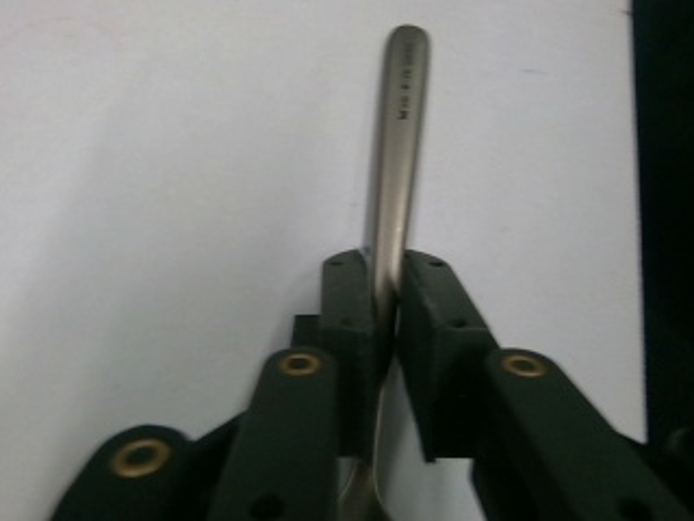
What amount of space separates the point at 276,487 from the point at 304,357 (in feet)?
0.08

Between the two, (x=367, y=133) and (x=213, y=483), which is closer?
(x=213, y=483)

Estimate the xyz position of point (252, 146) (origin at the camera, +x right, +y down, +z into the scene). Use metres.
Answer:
(-0.027, -0.032, 0.132)

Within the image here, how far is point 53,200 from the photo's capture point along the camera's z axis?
0.12m

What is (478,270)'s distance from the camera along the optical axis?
0.400 feet

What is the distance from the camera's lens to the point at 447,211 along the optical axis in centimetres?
12.8

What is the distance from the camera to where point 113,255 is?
119mm

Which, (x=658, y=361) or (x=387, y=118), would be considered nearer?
(x=387, y=118)

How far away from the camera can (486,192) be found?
13.0 cm

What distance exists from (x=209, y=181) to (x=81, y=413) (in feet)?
0.21

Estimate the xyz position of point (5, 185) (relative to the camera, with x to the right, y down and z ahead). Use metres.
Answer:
(-0.092, -0.020, 0.124)

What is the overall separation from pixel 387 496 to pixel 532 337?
0.175 feet

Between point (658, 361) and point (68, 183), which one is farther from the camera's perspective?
point (658, 361)

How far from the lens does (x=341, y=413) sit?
75 millimetres

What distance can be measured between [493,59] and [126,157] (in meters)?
0.11

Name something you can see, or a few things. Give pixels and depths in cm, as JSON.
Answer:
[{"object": "metal fork", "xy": [395, 183], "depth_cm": 12.3}]

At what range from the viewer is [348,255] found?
101 millimetres

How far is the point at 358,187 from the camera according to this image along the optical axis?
0.13 metres
